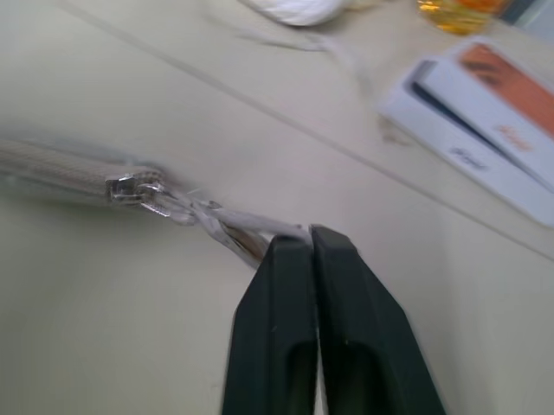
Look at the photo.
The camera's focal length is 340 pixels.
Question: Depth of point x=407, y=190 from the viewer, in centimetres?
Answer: 26

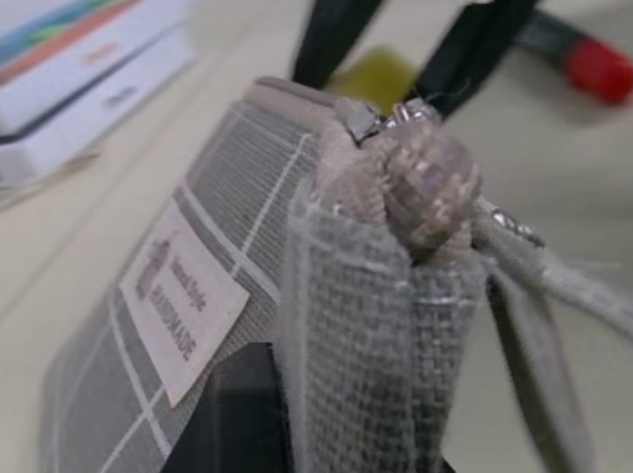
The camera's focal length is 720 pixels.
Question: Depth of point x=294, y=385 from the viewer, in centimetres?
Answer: 6

